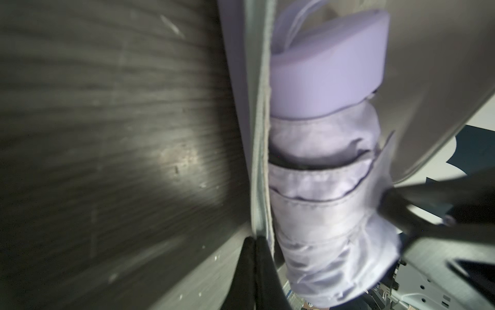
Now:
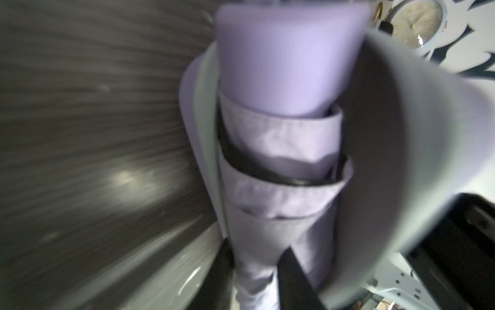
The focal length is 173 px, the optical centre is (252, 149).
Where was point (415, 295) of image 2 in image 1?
[443, 302]
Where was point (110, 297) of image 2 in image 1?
[215, 239]
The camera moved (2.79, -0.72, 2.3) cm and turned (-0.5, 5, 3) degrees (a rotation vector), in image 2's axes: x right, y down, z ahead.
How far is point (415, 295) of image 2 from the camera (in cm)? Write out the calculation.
Match in image 1: (443, 302)
Lens distortion: small, but non-square pixels can throw off triangulation
Depth by eye ≈ 29.5 cm
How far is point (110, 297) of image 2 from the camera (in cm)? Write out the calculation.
Match in image 1: (215, 239)
Lens distortion: small, but non-square pixels can throw off triangulation
Depth by eye ≈ 6.3 cm
